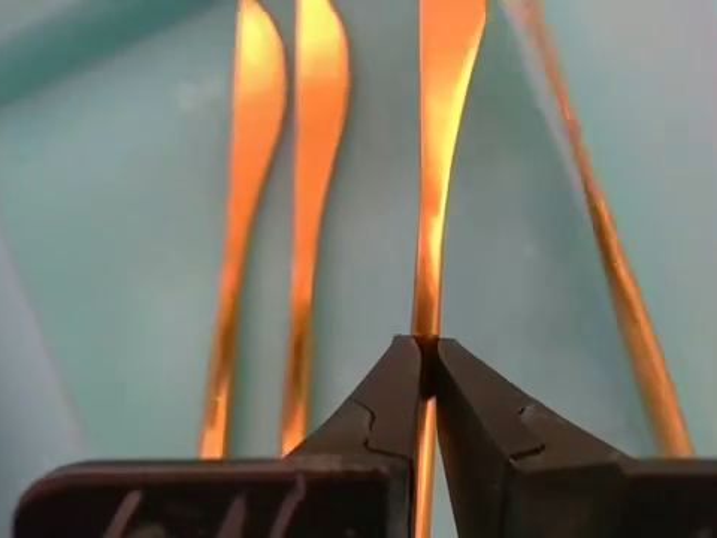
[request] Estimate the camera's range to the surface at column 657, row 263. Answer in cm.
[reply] 13.3 centimeters
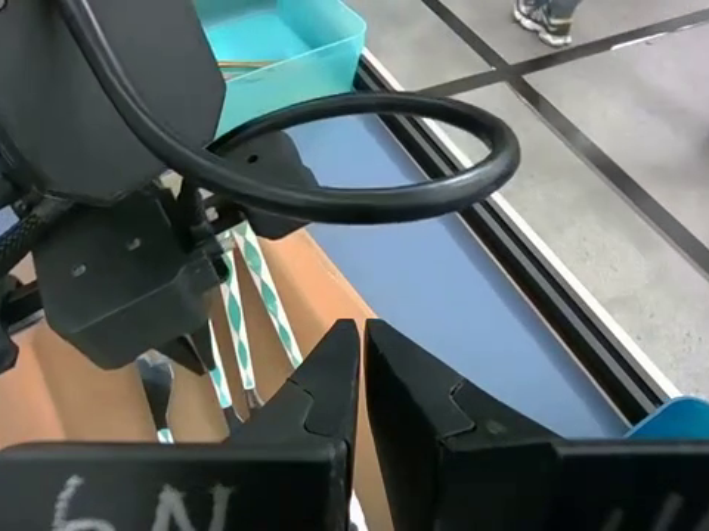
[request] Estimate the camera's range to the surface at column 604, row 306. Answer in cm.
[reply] 128.8 centimeters
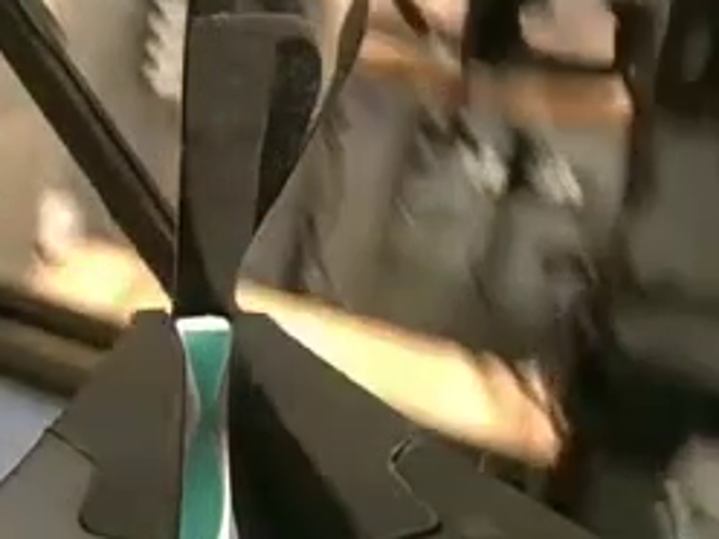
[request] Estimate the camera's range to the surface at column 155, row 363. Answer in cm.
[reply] 8.9 centimeters
